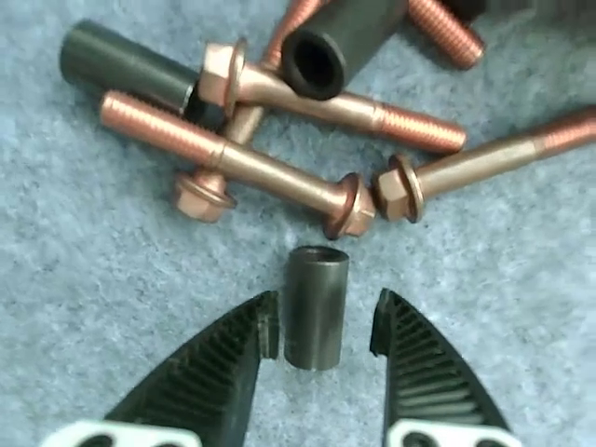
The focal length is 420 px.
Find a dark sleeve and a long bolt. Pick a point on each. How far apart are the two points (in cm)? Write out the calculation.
Dark sleeve: pixel (317, 308), depth ≈ 12.2 cm
Long bolt: pixel (234, 156), depth ≈ 11.0 cm
Gap across the image ≈ 4.7 cm
Depth gap = 12.2 - 11.0 = 1.2 cm
Total distance = √(gap across the image² + depth gap²) = √(4.7² + 1.2²) = 4.9 cm
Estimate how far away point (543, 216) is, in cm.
13.0
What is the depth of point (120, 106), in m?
0.100
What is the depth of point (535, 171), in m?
0.128
